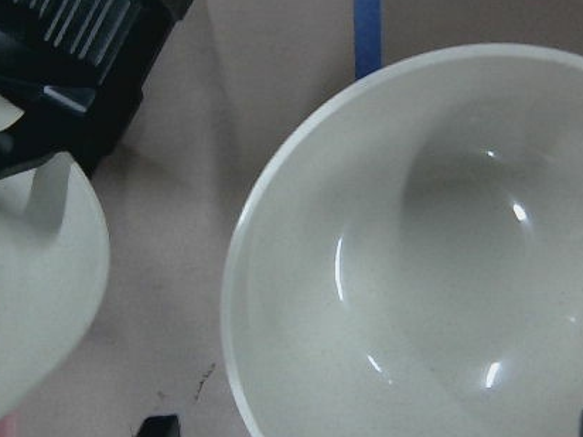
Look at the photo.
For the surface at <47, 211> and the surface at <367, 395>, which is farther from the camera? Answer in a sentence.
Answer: It would be the surface at <367, 395>.
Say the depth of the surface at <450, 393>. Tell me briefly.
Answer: 0.26 m.
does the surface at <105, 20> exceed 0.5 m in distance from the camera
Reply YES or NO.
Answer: NO.
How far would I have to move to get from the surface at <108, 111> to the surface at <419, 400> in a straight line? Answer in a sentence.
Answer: My estimate is 0.16 m.
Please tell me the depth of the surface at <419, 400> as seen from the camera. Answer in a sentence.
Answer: Its depth is about 0.26 m.
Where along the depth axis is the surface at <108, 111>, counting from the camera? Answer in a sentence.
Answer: I'd estimate 0.23 m.
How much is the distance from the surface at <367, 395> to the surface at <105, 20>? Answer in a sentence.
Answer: They're about 0.17 m apart.
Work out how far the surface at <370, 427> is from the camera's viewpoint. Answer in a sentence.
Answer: That's 0.24 m.
